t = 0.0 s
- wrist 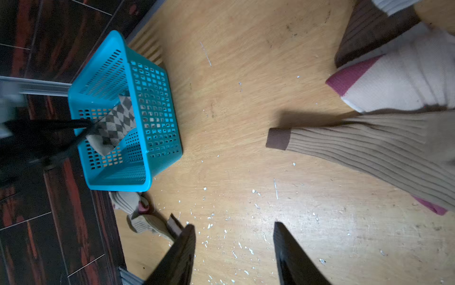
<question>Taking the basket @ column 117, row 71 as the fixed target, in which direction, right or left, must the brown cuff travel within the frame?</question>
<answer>Left.</answer>
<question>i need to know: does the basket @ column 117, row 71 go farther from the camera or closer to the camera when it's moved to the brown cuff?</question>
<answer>Closer.</answer>
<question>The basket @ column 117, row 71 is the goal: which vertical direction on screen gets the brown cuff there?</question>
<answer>Up.</answer>
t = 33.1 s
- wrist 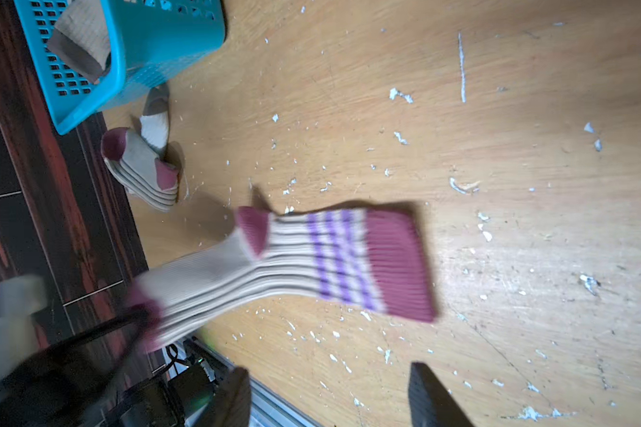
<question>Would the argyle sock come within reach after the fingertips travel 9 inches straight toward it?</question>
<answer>Yes.</answer>
